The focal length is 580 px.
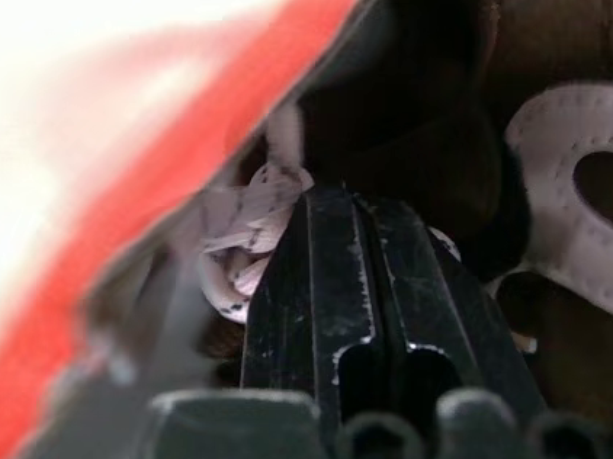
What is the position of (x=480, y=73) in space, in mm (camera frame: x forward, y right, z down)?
(97, 30, -27)

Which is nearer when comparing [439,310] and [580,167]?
[439,310]

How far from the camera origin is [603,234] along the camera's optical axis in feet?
0.296

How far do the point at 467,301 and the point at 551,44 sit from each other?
0.165 ft

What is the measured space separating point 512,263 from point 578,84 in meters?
0.032

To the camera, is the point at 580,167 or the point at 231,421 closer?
the point at 231,421

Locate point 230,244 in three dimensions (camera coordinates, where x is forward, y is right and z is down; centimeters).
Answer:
(9.8, -1.3, 0.2)

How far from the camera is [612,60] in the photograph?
8.7 cm

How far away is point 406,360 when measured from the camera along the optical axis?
6.2 cm

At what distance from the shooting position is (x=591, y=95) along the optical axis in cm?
8.9

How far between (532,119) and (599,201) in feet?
0.057

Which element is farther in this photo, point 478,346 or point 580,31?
point 580,31

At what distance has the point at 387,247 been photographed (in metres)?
0.074

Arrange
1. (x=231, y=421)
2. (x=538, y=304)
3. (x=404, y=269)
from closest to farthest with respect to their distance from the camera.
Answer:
1. (x=231, y=421)
2. (x=404, y=269)
3. (x=538, y=304)

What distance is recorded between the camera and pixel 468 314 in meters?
0.066

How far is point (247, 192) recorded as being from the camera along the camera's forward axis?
0.312 feet

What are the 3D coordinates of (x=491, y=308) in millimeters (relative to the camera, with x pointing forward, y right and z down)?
(67, 21, 9)

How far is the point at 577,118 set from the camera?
91 mm

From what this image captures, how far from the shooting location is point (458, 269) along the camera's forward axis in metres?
0.071

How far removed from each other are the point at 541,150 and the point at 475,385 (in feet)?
0.175

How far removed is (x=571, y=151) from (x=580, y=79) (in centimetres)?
1.2

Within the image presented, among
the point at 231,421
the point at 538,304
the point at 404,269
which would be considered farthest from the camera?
the point at 538,304
